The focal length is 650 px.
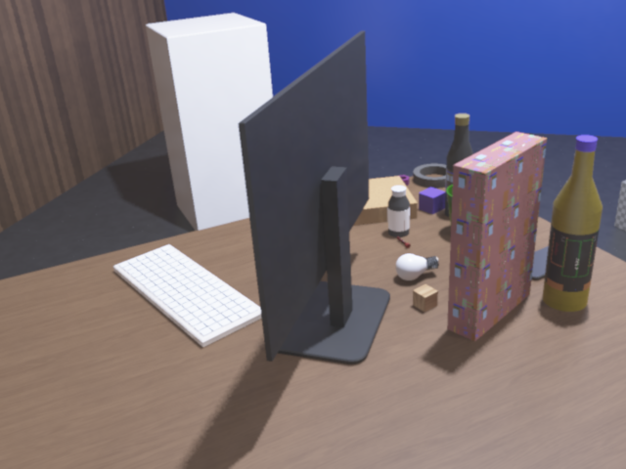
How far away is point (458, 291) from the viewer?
104.1 centimetres

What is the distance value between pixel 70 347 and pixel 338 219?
0.518 m

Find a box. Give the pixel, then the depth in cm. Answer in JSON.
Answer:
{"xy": [493, 232], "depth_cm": 99.0}

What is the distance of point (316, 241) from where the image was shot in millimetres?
992

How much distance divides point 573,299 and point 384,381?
37.3 centimetres

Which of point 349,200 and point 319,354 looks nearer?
point 319,354

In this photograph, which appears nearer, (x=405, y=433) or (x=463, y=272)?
(x=405, y=433)

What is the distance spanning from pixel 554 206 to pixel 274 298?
0.517 meters

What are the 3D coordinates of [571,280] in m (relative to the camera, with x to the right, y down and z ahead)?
(0.436, 0.078, 1.085)

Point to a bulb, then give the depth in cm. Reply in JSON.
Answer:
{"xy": [415, 266], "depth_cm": 120.8}

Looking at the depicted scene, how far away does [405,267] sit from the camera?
1208 mm

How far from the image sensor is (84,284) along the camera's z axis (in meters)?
1.301

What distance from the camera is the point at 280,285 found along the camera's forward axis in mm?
860

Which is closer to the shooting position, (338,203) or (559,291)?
(338,203)

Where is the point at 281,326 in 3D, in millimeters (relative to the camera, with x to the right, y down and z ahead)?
(-43, 125, 878)

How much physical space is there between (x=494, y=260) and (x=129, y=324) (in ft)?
2.115

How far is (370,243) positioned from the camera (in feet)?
4.518

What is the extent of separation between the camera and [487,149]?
0.999 metres

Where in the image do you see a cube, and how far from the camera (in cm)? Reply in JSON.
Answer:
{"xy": [431, 200], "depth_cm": 146.9}

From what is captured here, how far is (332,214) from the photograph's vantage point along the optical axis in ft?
3.289
